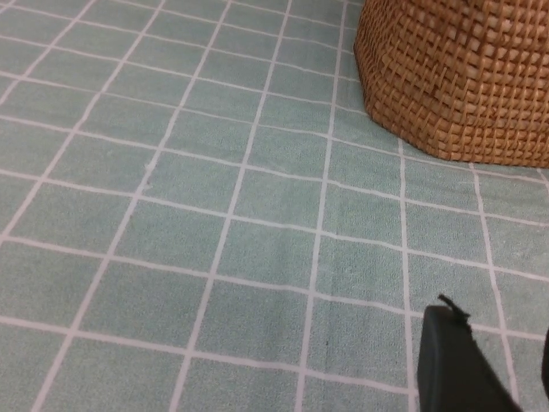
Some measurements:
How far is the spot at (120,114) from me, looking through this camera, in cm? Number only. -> 30.7
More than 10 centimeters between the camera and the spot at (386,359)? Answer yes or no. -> yes
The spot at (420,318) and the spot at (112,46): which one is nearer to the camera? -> spot at (420,318)
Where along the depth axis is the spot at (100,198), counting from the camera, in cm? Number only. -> 25.8
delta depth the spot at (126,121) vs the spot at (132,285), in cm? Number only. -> 7.8
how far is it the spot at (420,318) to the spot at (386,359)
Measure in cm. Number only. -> 3.0
